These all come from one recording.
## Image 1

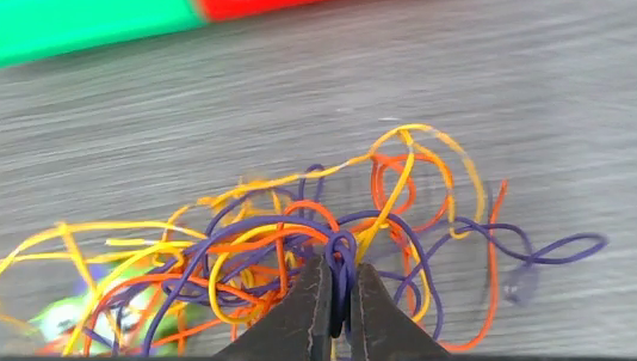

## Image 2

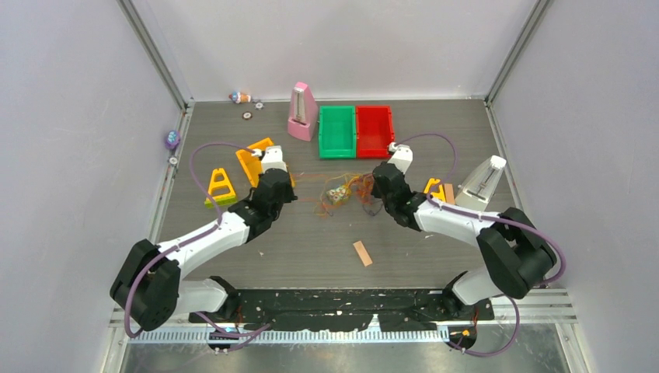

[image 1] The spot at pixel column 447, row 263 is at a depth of 21.6 centimetres.
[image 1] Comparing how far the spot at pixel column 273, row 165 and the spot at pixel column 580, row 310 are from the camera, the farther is the spot at pixel column 273, row 165.
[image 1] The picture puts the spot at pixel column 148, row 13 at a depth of 24.1 centimetres.
